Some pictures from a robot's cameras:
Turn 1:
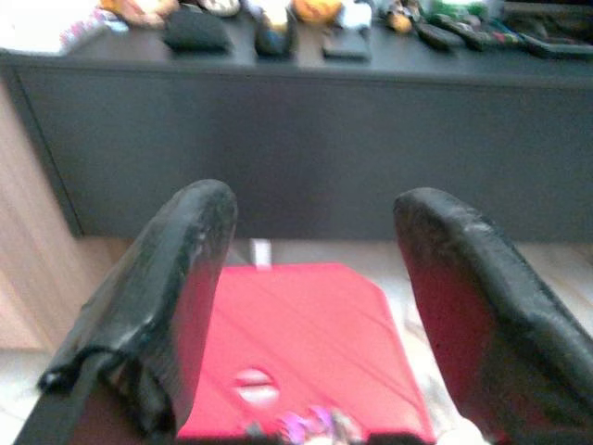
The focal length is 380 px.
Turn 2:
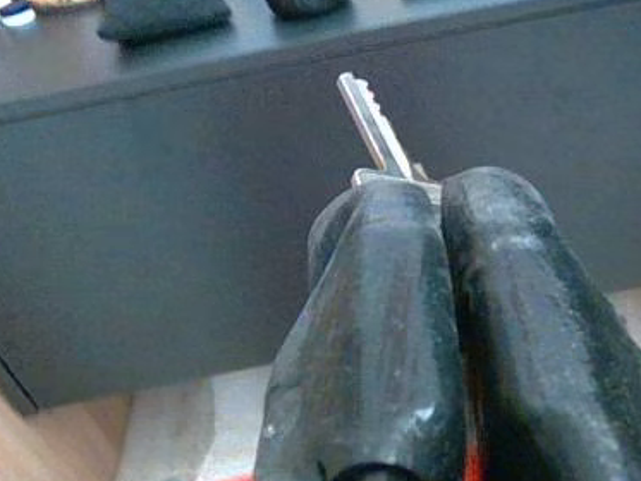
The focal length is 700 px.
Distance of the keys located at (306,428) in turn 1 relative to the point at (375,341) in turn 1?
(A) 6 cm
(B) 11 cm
B
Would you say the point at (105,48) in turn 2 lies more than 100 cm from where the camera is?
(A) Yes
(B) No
B
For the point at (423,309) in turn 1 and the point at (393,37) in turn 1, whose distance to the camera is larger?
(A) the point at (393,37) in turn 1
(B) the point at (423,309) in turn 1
A
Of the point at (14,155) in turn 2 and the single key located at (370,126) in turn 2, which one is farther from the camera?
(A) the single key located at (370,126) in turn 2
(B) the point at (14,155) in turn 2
B
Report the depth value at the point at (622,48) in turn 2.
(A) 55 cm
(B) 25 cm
A
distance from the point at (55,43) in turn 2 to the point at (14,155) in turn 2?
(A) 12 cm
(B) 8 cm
A
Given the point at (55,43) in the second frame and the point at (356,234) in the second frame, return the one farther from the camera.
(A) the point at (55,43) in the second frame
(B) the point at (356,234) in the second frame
A
